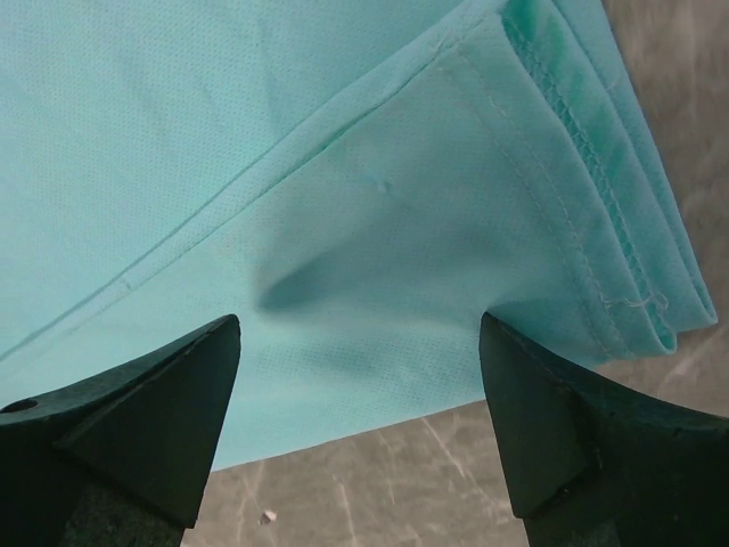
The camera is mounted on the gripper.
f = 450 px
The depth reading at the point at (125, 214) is 0.167 meters.
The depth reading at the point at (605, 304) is 0.135 meters.
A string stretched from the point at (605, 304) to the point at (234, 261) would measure 0.126 meters.
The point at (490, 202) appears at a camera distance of 0.129 meters.
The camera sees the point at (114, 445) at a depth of 0.078 meters.
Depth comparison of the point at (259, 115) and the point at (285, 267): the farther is the point at (285, 267).
